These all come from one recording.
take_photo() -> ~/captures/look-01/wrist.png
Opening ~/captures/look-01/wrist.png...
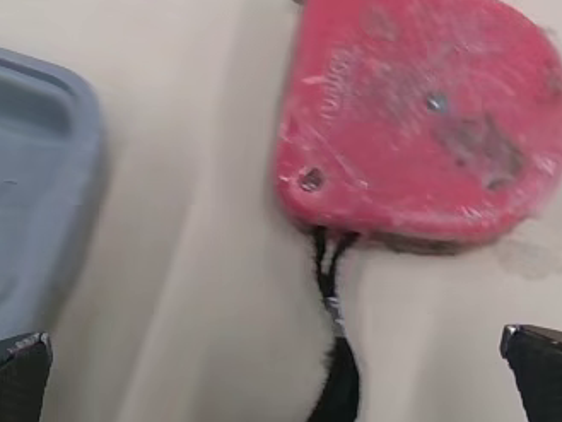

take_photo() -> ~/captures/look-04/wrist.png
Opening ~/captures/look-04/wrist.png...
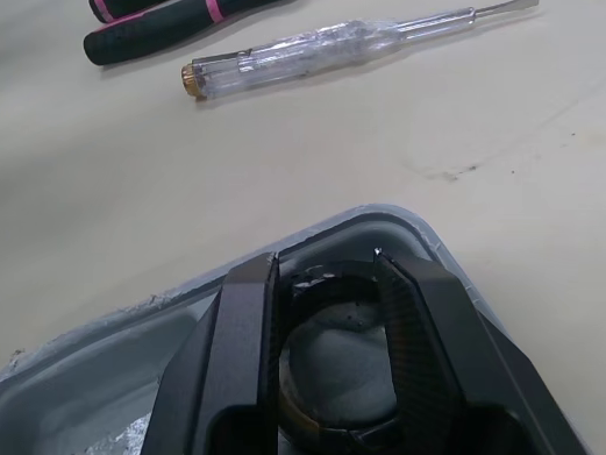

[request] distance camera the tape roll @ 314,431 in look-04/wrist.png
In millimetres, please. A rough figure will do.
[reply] 91
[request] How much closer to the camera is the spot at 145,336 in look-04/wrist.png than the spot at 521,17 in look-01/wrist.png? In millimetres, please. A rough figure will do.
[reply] 40
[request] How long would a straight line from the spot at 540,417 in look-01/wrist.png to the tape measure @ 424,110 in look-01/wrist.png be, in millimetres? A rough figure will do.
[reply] 71
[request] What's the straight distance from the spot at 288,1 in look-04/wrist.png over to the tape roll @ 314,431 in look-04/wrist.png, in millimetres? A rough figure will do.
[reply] 192
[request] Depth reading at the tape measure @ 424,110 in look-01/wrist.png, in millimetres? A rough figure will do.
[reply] 144
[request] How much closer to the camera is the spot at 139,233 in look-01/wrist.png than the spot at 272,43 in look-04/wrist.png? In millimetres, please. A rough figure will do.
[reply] 41
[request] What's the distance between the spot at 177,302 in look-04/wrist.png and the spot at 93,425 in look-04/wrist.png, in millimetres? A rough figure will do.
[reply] 39
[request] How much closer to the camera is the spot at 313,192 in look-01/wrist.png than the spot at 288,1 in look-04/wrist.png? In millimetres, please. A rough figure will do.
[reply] 77
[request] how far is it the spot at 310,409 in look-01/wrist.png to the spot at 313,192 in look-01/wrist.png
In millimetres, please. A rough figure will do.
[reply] 43
